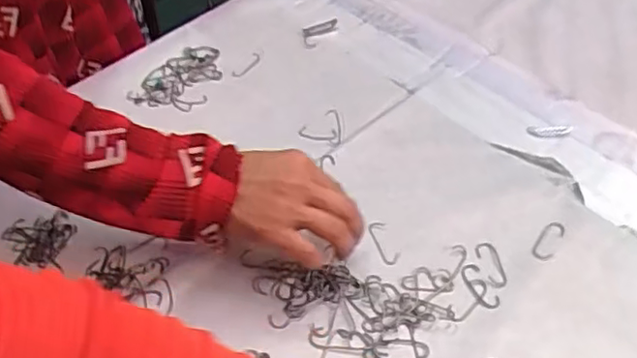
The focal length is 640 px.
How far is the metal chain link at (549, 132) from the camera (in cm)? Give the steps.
Edge pixels: (526, 131), (573, 129)
Real size ~ 4.5 cm
Apparent size = sqrt((573 - 526)**2 + (131 - 129)**2) = 47 px
Distance = focal length * real size / apparent size = 640 * 4.5 / 47 = 61.3 cm
